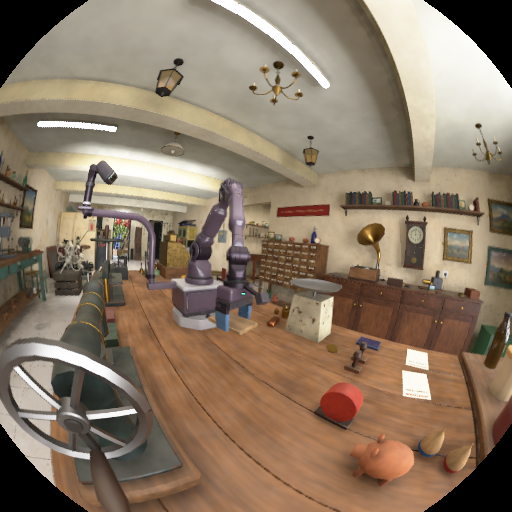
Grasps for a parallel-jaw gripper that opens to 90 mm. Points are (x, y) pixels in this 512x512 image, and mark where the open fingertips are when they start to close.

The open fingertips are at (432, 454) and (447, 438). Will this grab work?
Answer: No

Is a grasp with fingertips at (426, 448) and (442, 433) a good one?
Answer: Yes

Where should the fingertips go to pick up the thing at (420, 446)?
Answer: [[428, 432], [442, 446]]

